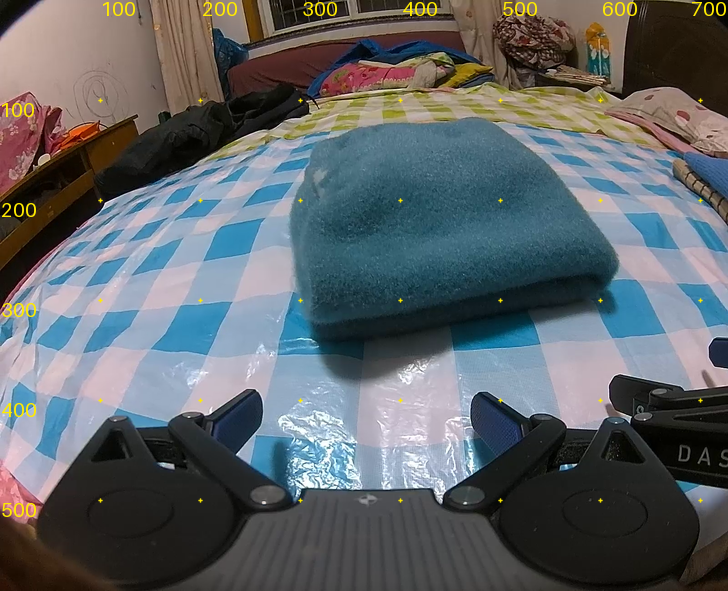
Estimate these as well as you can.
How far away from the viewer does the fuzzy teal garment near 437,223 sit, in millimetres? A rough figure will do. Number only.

214

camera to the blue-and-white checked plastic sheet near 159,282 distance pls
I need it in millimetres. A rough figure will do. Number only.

296

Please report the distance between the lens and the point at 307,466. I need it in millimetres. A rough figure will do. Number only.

157

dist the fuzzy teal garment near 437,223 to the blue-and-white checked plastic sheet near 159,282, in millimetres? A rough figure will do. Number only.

268

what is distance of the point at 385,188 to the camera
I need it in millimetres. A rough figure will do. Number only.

213

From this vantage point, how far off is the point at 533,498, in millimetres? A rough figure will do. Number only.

54

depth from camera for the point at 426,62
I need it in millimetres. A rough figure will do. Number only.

1447

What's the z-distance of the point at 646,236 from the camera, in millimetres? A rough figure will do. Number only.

254

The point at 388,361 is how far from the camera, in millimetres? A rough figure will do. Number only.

199

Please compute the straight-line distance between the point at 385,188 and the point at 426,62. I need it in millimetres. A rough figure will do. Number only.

1807

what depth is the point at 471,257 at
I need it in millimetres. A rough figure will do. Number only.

183

